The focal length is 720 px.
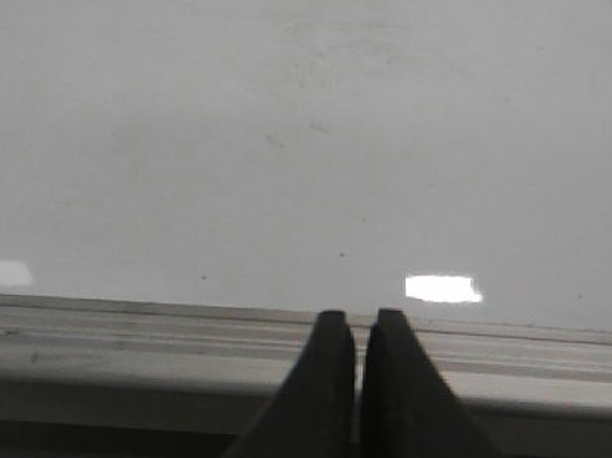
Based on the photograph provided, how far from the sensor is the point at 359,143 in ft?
0.654

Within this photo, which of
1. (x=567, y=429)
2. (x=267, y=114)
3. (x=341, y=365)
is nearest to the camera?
(x=341, y=365)

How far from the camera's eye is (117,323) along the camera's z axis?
191 millimetres

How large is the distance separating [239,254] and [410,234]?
4.7cm

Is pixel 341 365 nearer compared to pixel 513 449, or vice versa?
pixel 341 365

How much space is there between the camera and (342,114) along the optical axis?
200 millimetres

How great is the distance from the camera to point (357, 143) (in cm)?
19.9

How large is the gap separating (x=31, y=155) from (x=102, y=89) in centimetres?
2.7

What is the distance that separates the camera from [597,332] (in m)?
0.192

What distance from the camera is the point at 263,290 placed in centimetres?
20.2

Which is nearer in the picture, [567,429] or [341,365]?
[341,365]

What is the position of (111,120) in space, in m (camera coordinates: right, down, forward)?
(-0.054, -0.031, 0.207)

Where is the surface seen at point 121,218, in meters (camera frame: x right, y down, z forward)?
(-0.051, -0.003, 0.208)

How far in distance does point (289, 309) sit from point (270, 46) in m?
0.073

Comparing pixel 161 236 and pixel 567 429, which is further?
pixel 161 236

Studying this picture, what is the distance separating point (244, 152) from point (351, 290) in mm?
49

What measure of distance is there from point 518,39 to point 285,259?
8.9 cm

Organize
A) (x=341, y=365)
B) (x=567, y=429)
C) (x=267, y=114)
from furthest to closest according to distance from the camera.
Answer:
1. (x=267, y=114)
2. (x=567, y=429)
3. (x=341, y=365)

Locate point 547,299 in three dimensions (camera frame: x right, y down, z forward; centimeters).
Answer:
(6.5, 1.9, 19.3)

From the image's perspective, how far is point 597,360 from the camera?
184 millimetres

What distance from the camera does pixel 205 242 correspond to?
20.5 centimetres

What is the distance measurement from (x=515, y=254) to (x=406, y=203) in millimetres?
32

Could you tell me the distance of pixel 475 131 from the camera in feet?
0.640
